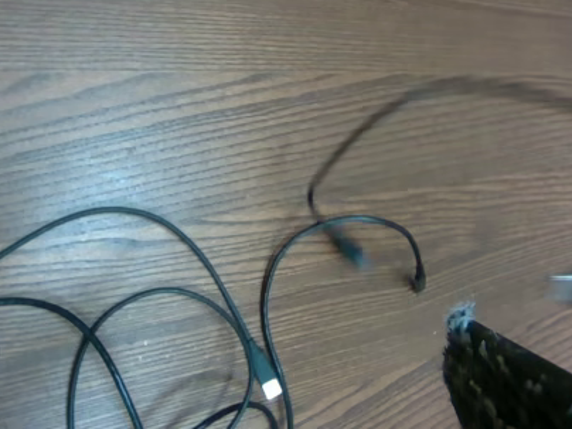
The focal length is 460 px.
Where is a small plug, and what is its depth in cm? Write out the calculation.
Location: (262, 370)
Endpoints: (250, 341), (276, 396)
Size in the image = √((276 − 250)² + (396 − 341)²) = 61 px
Actual size ≈ 4.9 cm
Distance = focal length × actual size / size in the image = 460 × 4.9 / 61 = 37.0 cm
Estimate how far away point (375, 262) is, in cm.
43.0
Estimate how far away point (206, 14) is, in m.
0.40
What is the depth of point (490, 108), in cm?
52.8
